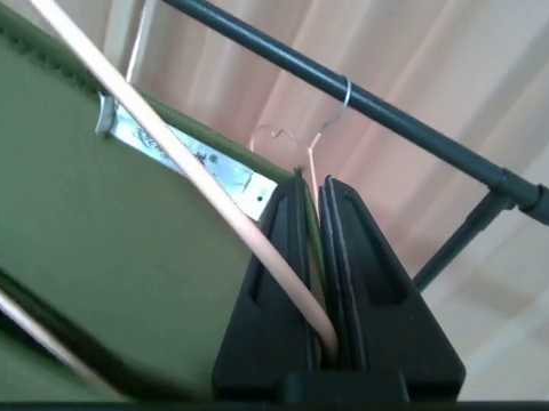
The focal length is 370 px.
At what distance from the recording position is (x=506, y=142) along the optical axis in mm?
536

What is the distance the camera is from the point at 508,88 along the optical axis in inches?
19.74

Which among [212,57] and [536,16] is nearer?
[536,16]

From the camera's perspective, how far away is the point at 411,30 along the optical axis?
51.2 cm

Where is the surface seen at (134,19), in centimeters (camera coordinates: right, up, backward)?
(-24.6, 32.8, -65.6)

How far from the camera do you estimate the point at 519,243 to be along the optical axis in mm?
605

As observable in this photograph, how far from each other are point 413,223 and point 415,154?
5.08 inches

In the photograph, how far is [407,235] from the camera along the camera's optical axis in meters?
0.664

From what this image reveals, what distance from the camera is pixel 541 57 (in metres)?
0.476

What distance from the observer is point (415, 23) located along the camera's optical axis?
50.7cm

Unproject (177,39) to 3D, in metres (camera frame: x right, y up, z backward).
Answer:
(-0.167, 0.288, -0.645)

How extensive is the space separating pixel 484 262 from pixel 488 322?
143 mm

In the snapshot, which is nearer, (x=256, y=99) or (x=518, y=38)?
(x=518, y=38)

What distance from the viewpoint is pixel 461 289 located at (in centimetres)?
68.4

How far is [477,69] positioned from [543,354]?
56.3cm

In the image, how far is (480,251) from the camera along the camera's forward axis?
0.637m

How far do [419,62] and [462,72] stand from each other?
0.201ft

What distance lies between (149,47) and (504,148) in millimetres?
618

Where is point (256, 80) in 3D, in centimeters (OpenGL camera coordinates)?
(-3.0, 21.4, -63.5)

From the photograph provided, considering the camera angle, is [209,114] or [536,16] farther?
[209,114]

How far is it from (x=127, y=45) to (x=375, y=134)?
477mm
